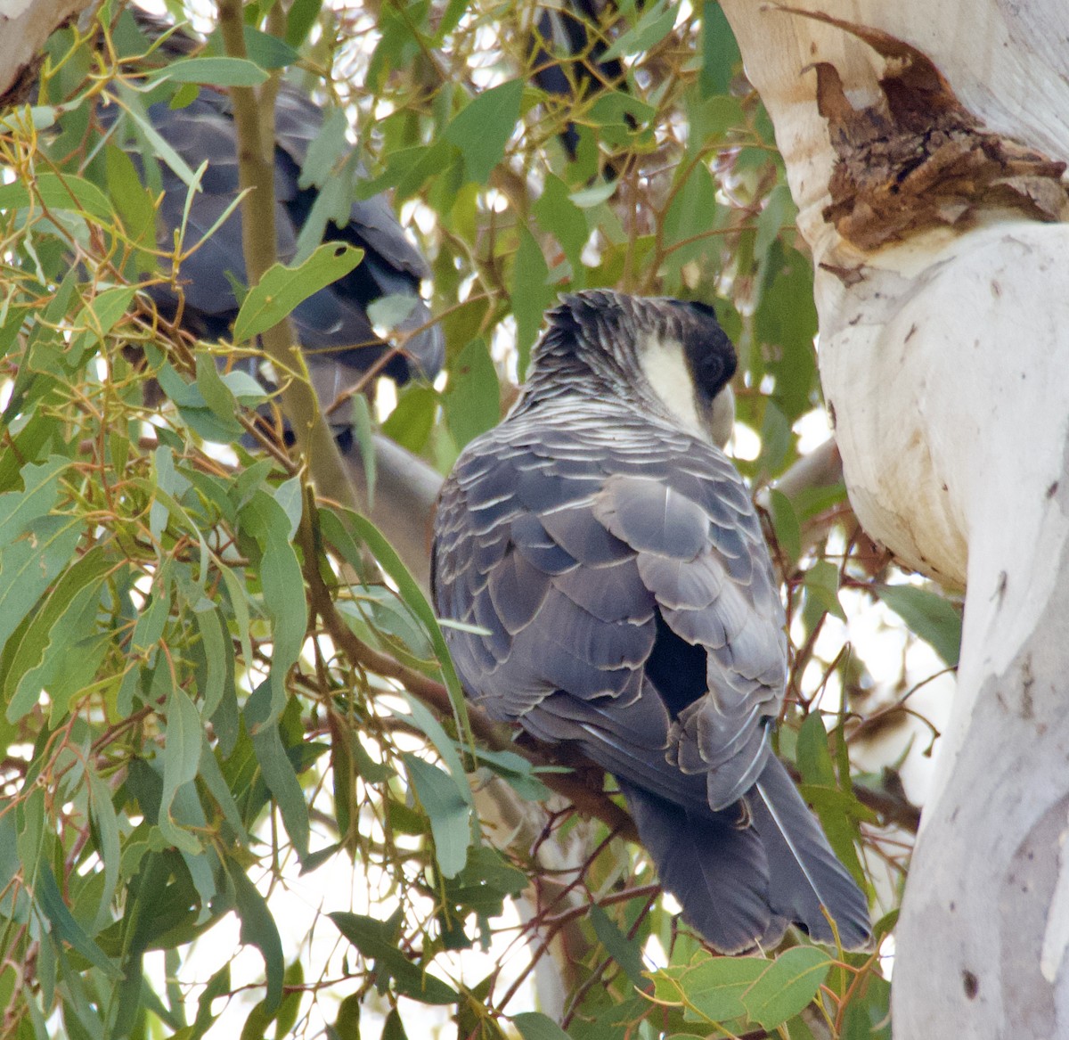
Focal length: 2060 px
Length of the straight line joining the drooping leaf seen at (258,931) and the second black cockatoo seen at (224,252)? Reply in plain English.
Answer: In the real scene, the drooping leaf seen at (258,931) and the second black cockatoo seen at (224,252) are separated by 2.6 ft, point to point.
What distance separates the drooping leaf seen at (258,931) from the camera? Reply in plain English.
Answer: The distance from the camera to the drooping leaf seen at (258,931) is 4.1 ft.
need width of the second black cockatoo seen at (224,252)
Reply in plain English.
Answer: The second black cockatoo seen at (224,252) measures 0.7 ft across.
